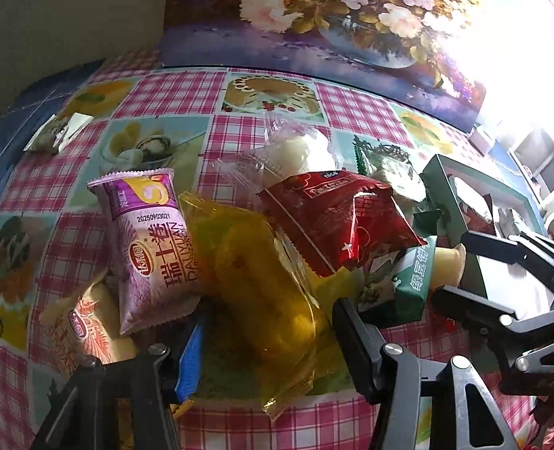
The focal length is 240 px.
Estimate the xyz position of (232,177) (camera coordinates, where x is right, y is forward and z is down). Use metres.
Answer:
(-0.035, 0.188, -0.037)

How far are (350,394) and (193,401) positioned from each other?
0.306 feet

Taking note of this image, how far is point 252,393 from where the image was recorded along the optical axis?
0.11 m

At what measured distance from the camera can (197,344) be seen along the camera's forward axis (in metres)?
0.08

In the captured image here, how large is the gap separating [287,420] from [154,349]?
92 mm

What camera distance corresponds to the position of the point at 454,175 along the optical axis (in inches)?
9.41

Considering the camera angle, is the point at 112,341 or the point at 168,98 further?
the point at 168,98

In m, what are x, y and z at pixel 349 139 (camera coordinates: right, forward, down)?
(0.077, 0.243, -0.092)

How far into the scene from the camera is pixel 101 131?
0.20m

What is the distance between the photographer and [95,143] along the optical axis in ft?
0.62

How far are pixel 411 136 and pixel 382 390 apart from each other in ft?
1.06

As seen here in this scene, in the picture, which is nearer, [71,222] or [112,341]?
[112,341]

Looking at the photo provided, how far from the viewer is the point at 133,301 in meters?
0.10

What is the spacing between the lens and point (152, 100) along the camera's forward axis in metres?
0.23

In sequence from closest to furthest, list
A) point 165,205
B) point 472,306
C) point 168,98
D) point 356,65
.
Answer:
point 472,306
point 165,205
point 168,98
point 356,65

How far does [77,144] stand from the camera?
0.18 m

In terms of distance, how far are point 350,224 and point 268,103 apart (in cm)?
20.7

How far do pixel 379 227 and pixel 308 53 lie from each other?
0.31 m

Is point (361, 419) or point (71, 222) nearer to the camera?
point (361, 419)

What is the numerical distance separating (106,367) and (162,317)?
0.04m

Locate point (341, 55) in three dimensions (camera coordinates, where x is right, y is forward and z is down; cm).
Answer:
(9.7, 29.4, -25.7)

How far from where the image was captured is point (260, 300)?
0.11 metres

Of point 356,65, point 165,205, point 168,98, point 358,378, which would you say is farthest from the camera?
point 356,65
